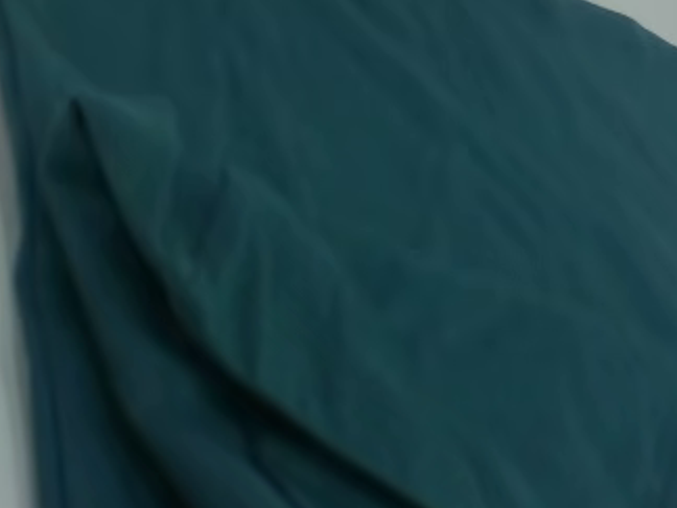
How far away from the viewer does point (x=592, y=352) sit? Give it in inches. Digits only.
14.8

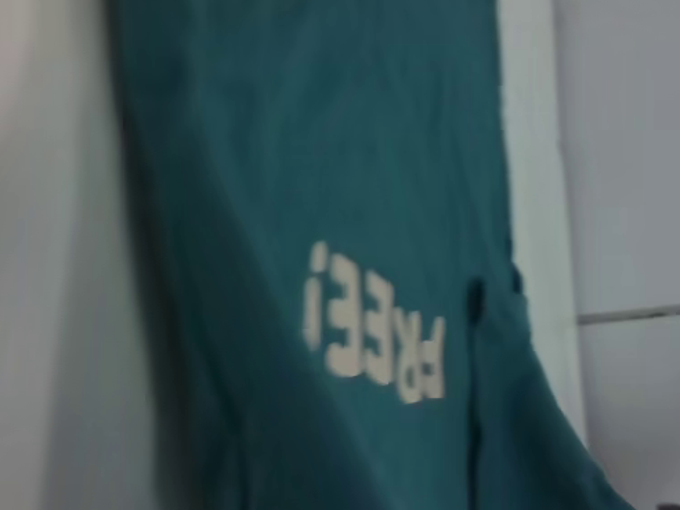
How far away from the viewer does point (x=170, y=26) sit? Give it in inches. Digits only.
10.5

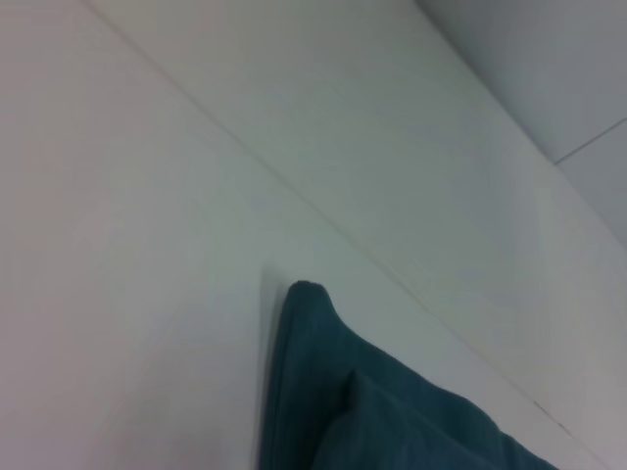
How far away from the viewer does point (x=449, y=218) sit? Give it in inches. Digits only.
19.4

